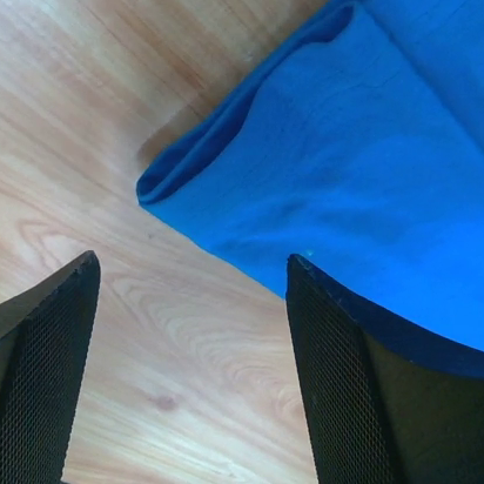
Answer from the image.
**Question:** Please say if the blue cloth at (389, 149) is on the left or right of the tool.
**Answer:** right

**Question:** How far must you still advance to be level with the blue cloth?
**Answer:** 2.9 cm

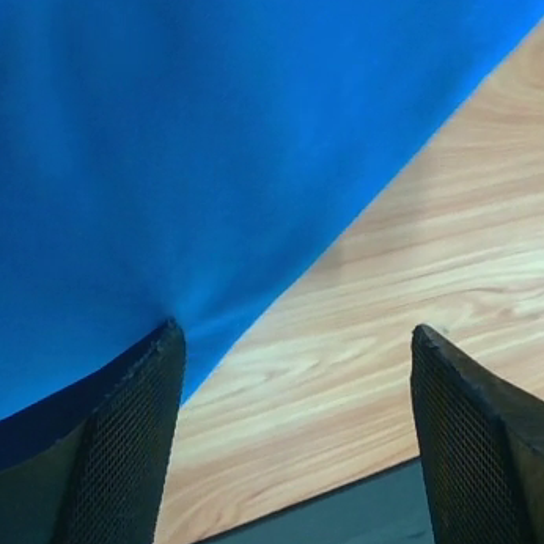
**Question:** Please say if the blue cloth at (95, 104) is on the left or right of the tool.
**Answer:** left

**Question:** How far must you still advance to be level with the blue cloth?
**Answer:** 1.0 cm

